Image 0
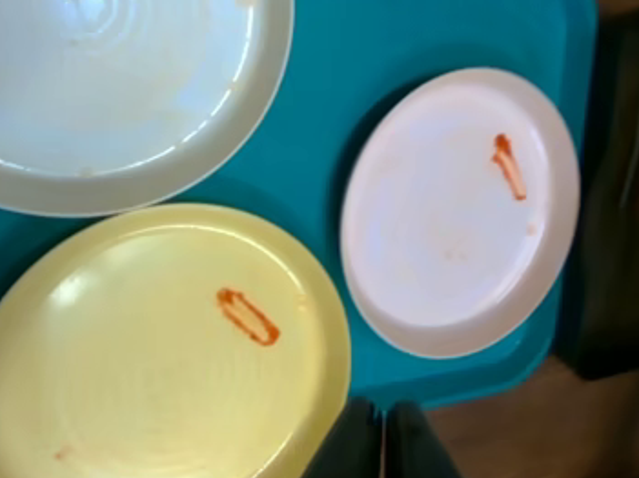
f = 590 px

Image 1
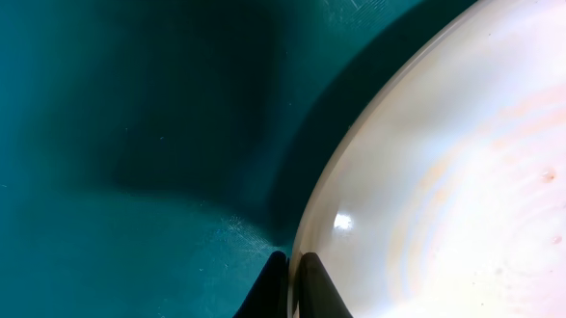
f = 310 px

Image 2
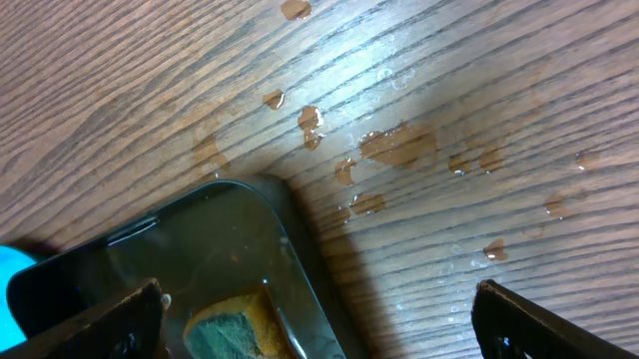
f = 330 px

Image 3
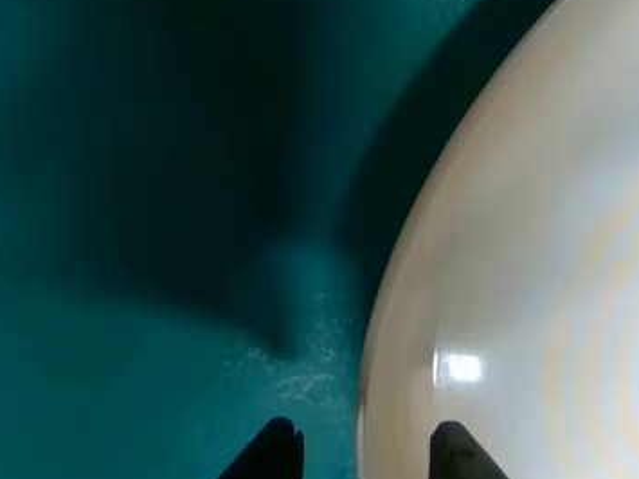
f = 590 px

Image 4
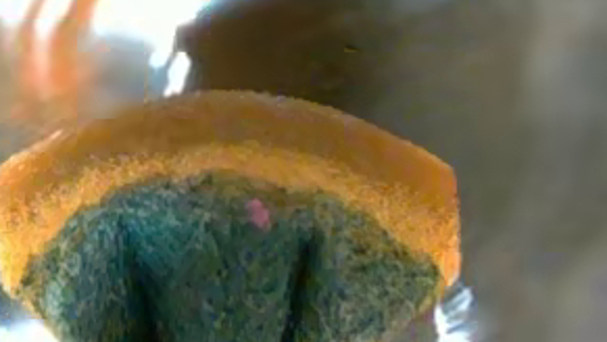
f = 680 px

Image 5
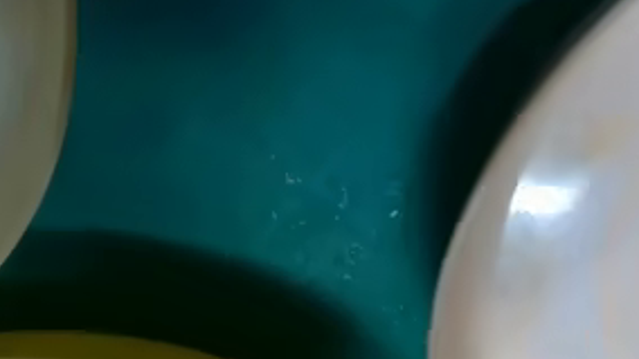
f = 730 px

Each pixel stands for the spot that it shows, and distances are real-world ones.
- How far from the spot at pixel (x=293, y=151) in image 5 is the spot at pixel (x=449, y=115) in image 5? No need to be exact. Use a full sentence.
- Going straight from the spot at pixel (x=449, y=115) in image 5 to the spot at pixel (x=293, y=151) in image 5 covers 3cm.
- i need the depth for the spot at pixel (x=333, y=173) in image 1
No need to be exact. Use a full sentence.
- The range from the camera to the spot at pixel (x=333, y=173) in image 1 is 9cm.
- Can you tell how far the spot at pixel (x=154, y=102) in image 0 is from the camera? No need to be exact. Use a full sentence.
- The image puts the spot at pixel (x=154, y=102) in image 0 at a depth of 29cm.
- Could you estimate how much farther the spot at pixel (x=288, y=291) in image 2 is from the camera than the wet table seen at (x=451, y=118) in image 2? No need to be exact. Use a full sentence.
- The depth of the spot at pixel (x=288, y=291) in image 2 exceeds that of the wet table seen at (x=451, y=118) in image 2 by 4cm.
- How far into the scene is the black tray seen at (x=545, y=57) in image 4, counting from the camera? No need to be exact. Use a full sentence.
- The distance between the lens and the black tray seen at (x=545, y=57) in image 4 is 15cm.
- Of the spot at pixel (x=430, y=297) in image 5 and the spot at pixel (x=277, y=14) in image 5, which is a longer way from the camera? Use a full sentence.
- Between the spot at pixel (x=430, y=297) in image 5 and the spot at pixel (x=277, y=14) in image 5, the one lying at greater depth is the spot at pixel (x=430, y=297) in image 5.
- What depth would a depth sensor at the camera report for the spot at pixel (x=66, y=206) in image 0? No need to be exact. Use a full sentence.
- Seen from the camera, the spot at pixel (x=66, y=206) in image 0 lies at a depth of 28cm.
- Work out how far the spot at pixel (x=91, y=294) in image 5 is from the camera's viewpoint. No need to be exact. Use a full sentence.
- The distance between the camera and the spot at pixel (x=91, y=294) in image 5 comes out to 15cm.
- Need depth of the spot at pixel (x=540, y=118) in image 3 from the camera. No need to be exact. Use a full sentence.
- In camera coordinates, the spot at pixel (x=540, y=118) in image 3 has a depth of 9cm.
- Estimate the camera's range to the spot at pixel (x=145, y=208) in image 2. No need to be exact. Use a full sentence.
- In camera coordinates, the spot at pixel (x=145, y=208) in image 2 has a depth of 20cm.
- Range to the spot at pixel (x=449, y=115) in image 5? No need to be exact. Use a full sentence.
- The distance between the lens and the spot at pixel (x=449, y=115) in image 5 is 13cm.
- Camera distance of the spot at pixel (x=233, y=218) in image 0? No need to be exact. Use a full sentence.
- The camera is separated from the spot at pixel (x=233, y=218) in image 0 by 31cm.
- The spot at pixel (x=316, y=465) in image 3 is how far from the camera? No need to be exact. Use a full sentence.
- The spot at pixel (x=316, y=465) in image 3 sits 12cm from the camera.
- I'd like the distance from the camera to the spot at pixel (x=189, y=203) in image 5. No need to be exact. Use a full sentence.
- The spot at pixel (x=189, y=203) in image 5 has a depth from the camera of 14cm.
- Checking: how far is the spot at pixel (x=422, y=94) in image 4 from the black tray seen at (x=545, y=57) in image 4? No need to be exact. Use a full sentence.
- The distance separating the spot at pixel (x=422, y=94) in image 4 and the black tray seen at (x=545, y=57) in image 4 is roughly 3cm.
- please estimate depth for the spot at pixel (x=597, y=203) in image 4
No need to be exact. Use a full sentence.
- The range from the camera to the spot at pixel (x=597, y=203) in image 4 is 16cm.
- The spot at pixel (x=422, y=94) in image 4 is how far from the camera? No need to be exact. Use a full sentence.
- From the lens, the spot at pixel (x=422, y=94) in image 4 is about 15cm away.
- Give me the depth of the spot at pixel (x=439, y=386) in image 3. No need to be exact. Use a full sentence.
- The distance between the lens and the spot at pixel (x=439, y=386) in image 3 is 10cm.
